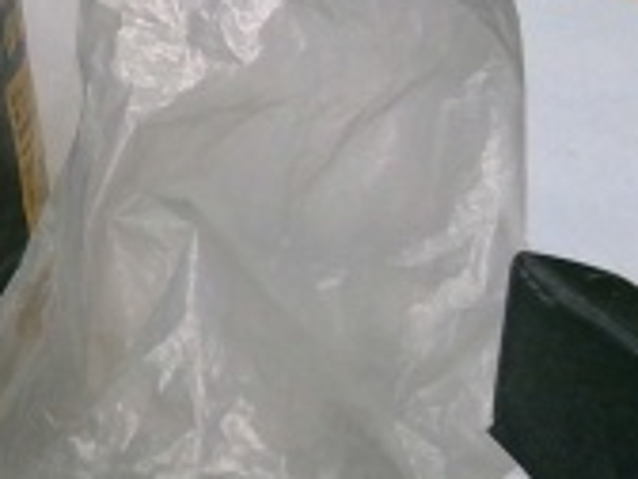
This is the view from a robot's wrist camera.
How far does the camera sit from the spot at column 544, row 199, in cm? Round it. 26 cm
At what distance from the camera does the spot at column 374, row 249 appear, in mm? 196 mm
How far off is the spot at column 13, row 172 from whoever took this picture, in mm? 153 mm
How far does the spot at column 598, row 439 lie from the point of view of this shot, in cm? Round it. 9 cm
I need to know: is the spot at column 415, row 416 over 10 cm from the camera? yes
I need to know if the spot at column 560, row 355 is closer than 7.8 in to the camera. yes
